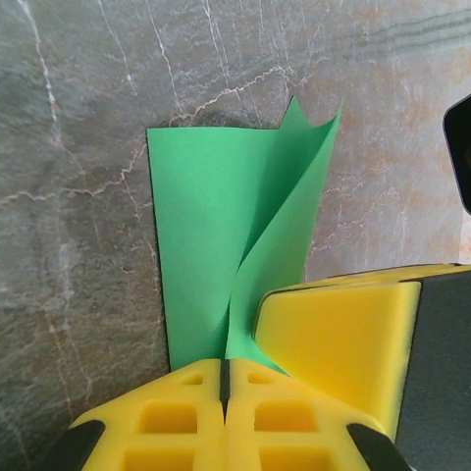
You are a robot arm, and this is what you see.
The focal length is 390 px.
**Question:** how far are the fingertips from the thin bright green paper sheet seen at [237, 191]? Answer in cm. Just the number.
**Answer:** 4.7

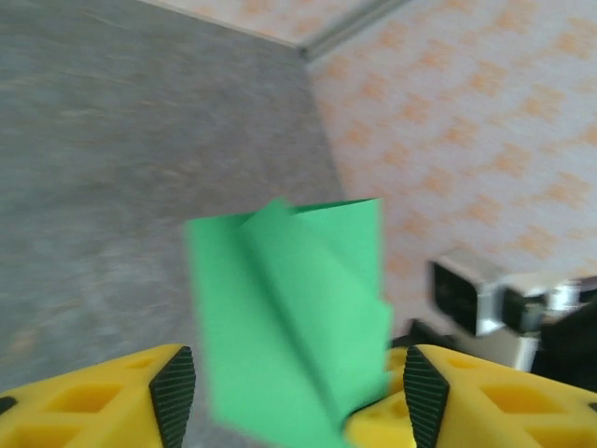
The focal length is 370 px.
**Question:** how far are the fingertips from the thin bright green paper sheet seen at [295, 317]? Answer in cm. Just the number.
**Answer:** 6.9

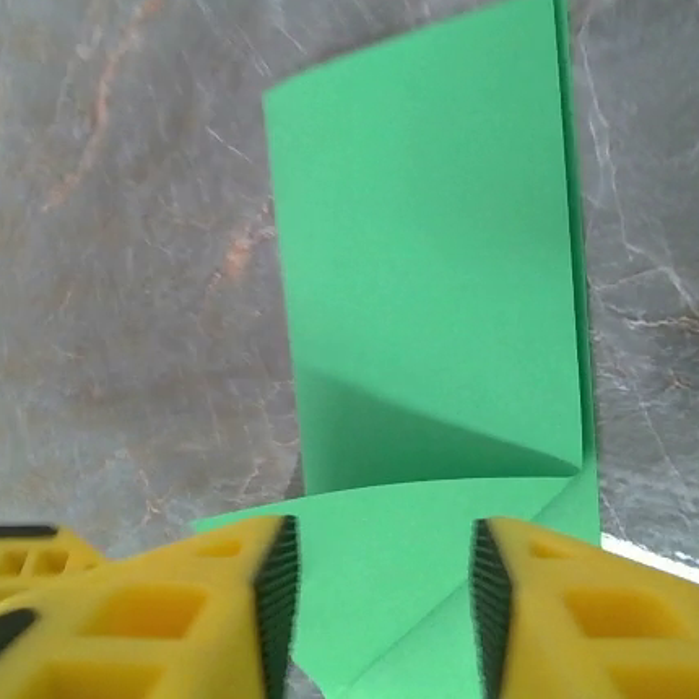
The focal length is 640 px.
**Question:** how far are the fingertips from the thin bright green paper sheet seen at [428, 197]? Answer in cm. Just the number.
**Answer:** 8.4

